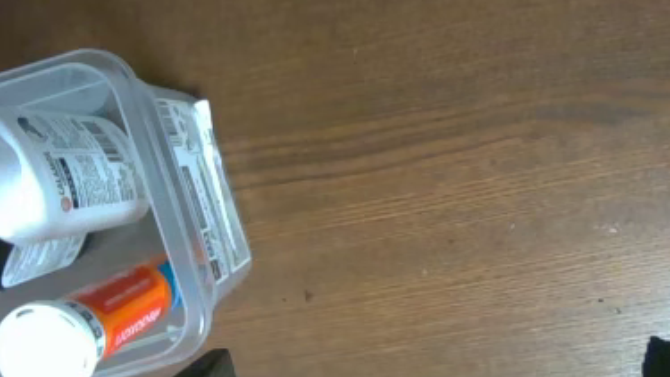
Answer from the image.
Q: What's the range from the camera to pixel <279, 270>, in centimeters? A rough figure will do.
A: about 34 cm
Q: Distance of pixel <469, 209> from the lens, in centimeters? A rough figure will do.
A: about 32 cm
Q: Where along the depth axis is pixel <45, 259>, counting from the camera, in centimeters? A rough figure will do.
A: about 31 cm
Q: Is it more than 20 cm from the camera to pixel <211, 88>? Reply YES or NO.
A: YES
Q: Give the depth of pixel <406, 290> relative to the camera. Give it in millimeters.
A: about 331 mm
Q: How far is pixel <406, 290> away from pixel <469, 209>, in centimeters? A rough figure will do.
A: about 6 cm
